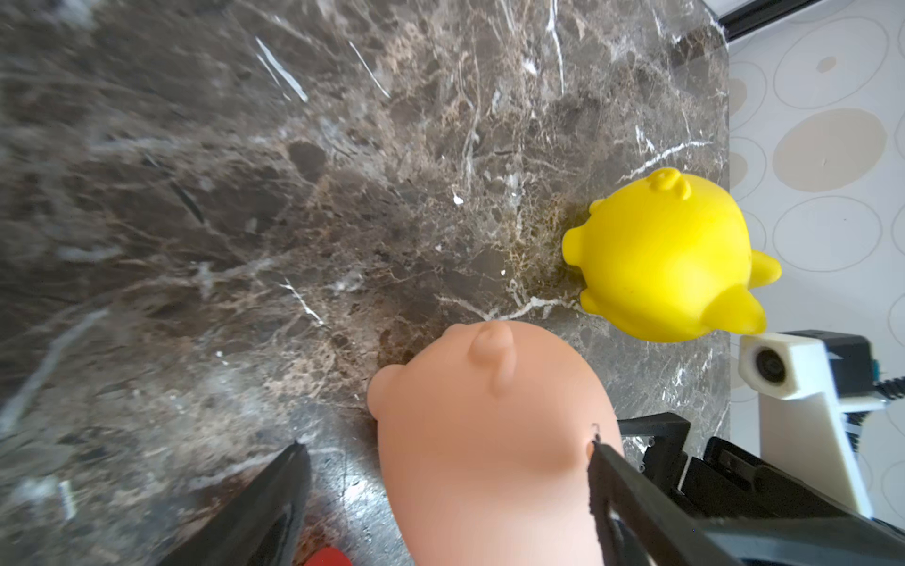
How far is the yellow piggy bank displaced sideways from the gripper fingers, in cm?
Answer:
14.0 centimeters to the right
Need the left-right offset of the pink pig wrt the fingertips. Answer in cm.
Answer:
0.9 centimeters to the right
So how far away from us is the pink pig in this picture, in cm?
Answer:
approx. 11.2 centimeters
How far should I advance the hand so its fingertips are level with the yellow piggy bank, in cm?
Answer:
approx. 11.8 centimeters
